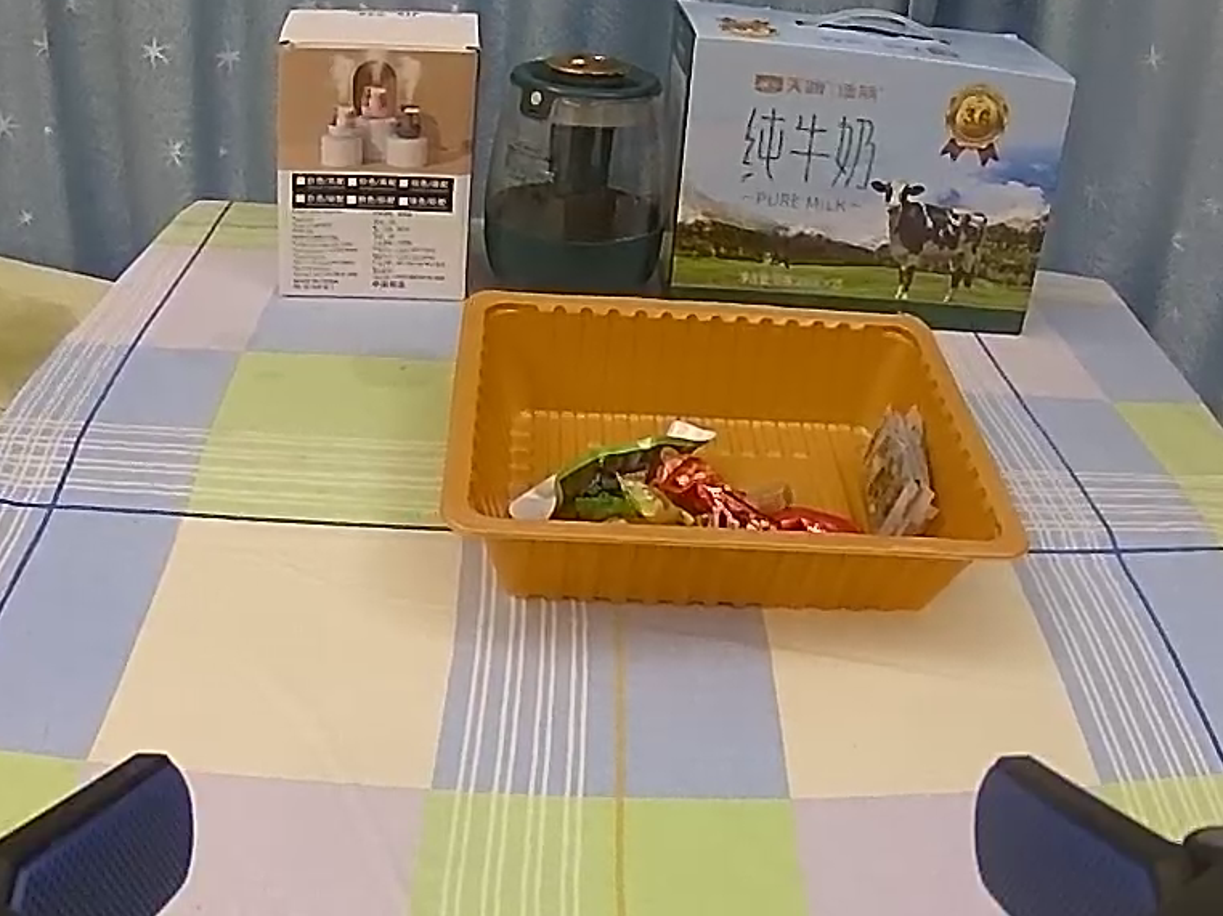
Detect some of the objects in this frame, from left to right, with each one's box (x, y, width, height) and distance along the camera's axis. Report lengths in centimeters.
- white product box: [276, 10, 204, 290]; 76.1 cm
- orange plastic basket: [443, 292, 583, 318]; 70.6 cm
- green snack packet: [507, 420, 207, 101]; 60.8 cm
- red snack packet: [648, 452, 122, 76]; 62.9 cm

